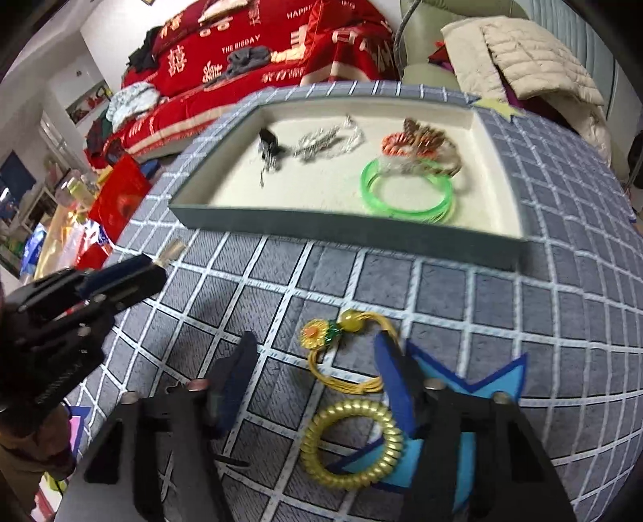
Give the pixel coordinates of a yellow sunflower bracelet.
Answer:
[322,341]

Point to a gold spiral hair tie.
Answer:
[352, 444]

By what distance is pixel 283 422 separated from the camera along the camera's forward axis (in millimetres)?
124

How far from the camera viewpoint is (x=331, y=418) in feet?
0.384

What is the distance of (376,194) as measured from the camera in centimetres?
19.1

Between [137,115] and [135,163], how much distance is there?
5.632 ft

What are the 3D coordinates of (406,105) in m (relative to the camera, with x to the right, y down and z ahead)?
(0.111, -0.205, 0.233)

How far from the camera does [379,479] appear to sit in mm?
95

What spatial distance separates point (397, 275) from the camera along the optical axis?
15.6cm

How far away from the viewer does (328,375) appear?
134mm

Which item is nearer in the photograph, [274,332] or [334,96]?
[274,332]

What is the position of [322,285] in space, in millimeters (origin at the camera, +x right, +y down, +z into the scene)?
(5, 7, 164)

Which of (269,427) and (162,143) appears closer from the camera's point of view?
(269,427)

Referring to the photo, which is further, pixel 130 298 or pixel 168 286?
pixel 168 286

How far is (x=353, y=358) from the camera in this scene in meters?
0.136

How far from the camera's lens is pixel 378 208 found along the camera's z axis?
17.2 centimetres

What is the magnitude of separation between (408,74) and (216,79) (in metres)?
1.132

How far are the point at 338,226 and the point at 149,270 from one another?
124 mm

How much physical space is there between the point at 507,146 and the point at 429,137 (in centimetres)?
13.7
